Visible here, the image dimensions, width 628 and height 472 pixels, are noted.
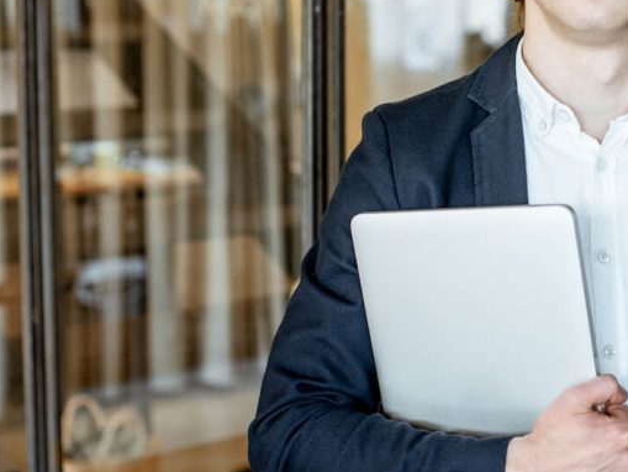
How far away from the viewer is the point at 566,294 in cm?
133

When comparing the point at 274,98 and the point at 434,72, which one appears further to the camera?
the point at 274,98

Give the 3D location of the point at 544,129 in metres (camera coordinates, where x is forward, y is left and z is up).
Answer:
(1.52, -0.25, 0.11)

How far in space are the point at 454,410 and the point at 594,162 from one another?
0.99ft

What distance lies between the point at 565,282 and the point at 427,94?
363 millimetres

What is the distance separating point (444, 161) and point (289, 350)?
0.26m

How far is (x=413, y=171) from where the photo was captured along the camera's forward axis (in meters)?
1.53

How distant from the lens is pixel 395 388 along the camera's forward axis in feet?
4.88

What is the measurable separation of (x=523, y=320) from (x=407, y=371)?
17 cm

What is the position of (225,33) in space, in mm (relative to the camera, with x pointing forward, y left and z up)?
(6190, 374, 860)

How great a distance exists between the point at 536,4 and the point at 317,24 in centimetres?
89

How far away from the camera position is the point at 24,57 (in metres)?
2.97

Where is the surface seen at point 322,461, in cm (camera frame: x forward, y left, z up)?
(147, -1, -23)

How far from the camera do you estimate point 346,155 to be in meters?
2.39

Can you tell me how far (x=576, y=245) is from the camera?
51.6 inches

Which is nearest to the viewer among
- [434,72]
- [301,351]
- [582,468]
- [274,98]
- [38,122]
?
[582,468]

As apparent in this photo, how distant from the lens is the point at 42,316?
3.01m

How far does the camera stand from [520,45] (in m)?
1.57

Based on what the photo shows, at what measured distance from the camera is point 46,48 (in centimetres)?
297

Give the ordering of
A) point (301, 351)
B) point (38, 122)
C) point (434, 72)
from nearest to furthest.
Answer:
point (301, 351) < point (38, 122) < point (434, 72)

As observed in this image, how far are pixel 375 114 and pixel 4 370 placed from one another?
2.51m

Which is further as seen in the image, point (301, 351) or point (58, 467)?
point (58, 467)
